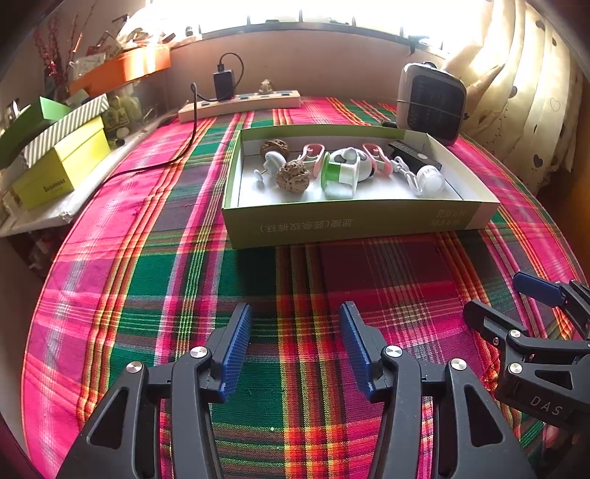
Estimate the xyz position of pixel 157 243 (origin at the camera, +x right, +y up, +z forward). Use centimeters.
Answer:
(-11.3, 0.6, 16.2)

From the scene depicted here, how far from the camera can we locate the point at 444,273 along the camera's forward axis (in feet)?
0.47

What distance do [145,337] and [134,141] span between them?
449 millimetres

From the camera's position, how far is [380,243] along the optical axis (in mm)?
160

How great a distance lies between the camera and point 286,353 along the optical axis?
0.11 m

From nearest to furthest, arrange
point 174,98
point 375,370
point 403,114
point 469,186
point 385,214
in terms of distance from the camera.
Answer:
point 375,370, point 385,214, point 469,186, point 403,114, point 174,98

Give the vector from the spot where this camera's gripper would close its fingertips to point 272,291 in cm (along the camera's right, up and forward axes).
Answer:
(-1.3, 1.0, 0.6)

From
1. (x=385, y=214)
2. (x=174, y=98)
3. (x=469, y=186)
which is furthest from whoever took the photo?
(x=174, y=98)

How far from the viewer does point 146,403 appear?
50mm

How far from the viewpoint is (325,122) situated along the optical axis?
0.32 meters

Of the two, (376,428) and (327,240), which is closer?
(376,428)

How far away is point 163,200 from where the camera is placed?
19.8 cm

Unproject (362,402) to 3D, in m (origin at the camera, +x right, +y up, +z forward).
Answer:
(0.034, -0.077, 0.093)

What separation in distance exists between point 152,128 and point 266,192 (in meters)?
0.44

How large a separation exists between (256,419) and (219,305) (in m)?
0.07

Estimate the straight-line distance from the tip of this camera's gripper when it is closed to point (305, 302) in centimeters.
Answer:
0.8

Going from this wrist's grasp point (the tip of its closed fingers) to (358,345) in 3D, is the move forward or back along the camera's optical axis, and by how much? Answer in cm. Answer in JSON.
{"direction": "back", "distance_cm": 5.0}

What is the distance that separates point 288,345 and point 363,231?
91 millimetres

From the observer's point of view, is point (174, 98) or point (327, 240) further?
point (174, 98)

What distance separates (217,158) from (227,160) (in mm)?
18

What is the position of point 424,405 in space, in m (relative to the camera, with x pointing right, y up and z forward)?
(0.071, -0.085, 0.088)

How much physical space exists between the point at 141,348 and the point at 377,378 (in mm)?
132

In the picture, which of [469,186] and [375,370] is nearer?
[375,370]

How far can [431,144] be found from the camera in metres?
0.23

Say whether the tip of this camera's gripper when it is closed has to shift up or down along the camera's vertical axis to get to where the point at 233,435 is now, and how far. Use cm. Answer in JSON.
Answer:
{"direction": "down", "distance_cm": 5.7}

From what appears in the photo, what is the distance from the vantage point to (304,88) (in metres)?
0.50

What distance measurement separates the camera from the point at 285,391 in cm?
9.9
